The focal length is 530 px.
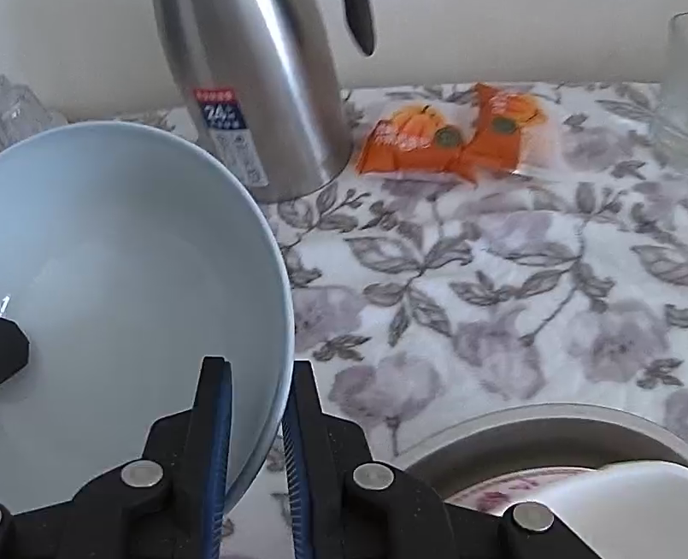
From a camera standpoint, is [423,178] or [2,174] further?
[423,178]

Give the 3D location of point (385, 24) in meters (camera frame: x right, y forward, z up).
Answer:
(0.049, 0.477, 0.249)

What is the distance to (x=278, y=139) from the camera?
38.5 centimetres

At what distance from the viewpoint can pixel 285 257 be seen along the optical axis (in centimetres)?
38.4

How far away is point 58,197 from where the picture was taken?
134 mm

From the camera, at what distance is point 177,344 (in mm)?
139

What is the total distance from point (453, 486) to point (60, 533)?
0.193 m

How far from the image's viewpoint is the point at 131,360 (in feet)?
0.459

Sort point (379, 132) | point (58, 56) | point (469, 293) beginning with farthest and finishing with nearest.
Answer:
1. point (58, 56)
2. point (379, 132)
3. point (469, 293)

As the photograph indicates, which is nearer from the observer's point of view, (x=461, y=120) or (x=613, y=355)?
(x=613, y=355)

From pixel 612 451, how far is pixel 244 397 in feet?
0.637

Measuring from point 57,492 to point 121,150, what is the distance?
98 millimetres

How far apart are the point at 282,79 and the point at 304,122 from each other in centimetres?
4.2

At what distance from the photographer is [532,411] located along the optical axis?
0.236m

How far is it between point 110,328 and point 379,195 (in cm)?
30.3

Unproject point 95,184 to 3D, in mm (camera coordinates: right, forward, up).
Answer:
(-69, 134, 26)

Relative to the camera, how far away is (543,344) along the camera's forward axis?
1.045 feet

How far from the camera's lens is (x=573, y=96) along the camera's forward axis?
1.486ft

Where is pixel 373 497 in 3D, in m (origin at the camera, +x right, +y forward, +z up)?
(0.006, 0.077, -0.034)

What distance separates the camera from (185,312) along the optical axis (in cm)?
13.9

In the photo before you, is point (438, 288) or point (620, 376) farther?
point (438, 288)

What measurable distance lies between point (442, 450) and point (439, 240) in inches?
6.83

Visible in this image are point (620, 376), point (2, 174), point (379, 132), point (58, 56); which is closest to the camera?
point (2, 174)
